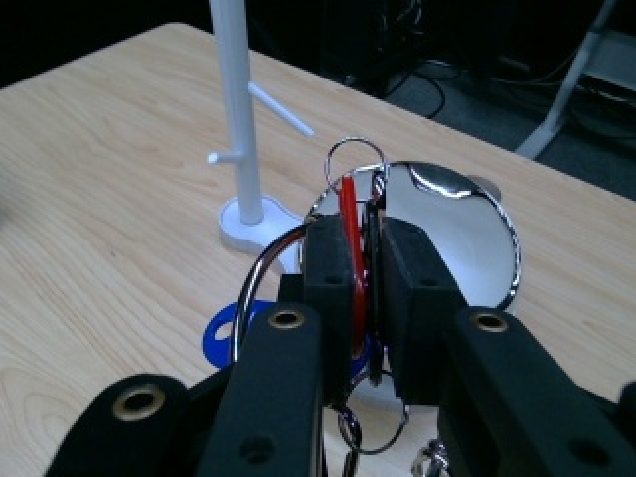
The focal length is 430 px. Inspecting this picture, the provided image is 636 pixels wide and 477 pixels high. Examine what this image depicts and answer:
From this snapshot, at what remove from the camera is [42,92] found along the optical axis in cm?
54.3

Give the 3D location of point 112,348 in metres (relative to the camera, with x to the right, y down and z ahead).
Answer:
(-0.146, 0.079, 0.310)

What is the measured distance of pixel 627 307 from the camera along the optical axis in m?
0.332

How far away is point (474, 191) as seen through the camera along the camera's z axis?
9.79 inches

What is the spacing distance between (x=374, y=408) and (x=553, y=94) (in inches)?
72.21

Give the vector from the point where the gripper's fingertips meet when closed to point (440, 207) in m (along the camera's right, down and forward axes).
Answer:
(0.067, -0.026, 0.162)

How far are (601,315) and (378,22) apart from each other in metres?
1.574

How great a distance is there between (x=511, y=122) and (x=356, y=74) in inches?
24.04

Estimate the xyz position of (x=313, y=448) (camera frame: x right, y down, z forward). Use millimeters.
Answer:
(-1, 24, 50)

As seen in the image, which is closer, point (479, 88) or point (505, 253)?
point (505, 253)

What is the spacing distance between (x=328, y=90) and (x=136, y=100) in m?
0.237

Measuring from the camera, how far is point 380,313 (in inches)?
3.77

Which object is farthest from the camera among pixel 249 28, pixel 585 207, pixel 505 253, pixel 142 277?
pixel 249 28

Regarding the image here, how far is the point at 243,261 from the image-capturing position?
36.2 centimetres

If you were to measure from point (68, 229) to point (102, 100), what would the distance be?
0.217 metres

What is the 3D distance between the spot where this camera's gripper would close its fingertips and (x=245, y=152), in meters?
0.227

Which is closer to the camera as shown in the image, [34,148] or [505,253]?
[505,253]

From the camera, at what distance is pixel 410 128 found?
0.490 metres

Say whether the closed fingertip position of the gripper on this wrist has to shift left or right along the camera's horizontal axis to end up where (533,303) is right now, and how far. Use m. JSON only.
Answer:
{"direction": "right", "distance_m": 0.158}

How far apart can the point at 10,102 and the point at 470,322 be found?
0.631 meters

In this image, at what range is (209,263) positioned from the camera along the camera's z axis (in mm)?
361

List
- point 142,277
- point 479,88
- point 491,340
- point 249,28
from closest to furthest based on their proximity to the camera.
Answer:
point 491,340, point 142,277, point 249,28, point 479,88

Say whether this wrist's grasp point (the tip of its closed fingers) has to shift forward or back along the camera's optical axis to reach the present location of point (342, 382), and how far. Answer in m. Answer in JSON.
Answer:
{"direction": "back", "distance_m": 0.028}

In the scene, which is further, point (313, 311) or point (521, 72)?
point (521, 72)

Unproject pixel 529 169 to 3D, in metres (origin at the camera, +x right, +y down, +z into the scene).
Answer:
(0.220, -0.071, 0.442)

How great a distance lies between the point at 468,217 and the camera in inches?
10.59

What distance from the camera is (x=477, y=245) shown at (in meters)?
0.277
